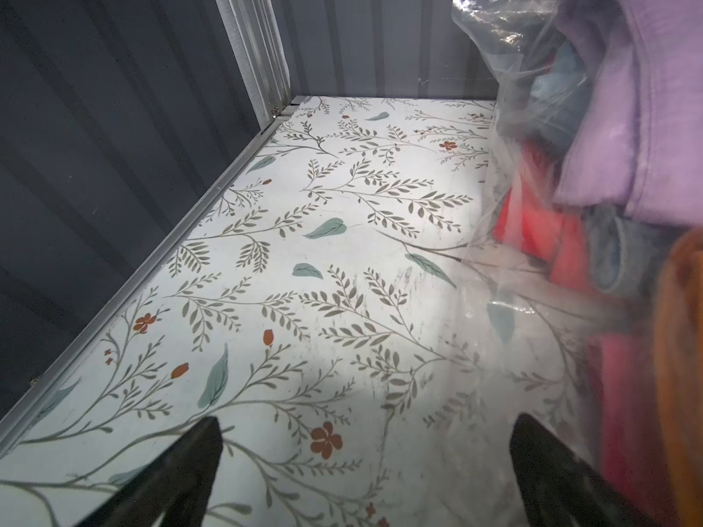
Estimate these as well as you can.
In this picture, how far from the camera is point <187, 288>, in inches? 8.1 in.
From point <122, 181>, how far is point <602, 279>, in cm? 35.7 cm.
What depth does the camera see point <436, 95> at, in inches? 14.7 in.
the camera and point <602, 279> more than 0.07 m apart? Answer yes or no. Yes.
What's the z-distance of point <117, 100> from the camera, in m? 0.257 m.
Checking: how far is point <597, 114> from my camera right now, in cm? 13.2 cm.
